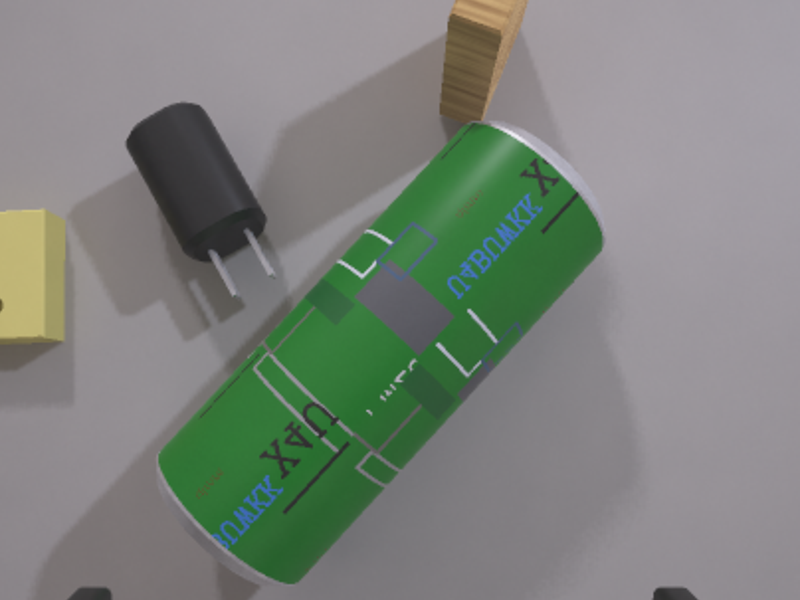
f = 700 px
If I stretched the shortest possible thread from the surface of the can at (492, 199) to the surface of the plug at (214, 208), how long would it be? About 1.6 centimetres.
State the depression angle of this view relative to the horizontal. About 81 deg.
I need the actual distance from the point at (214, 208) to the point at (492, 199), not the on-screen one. About 8.2 centimetres.
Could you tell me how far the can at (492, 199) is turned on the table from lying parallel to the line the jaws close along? About 47 deg.
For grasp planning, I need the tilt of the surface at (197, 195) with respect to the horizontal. About 0 deg.
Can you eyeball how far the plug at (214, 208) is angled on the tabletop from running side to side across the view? About 60 deg.
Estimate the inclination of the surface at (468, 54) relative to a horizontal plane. About 90 deg.
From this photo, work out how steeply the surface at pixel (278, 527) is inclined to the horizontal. About 29 deg.
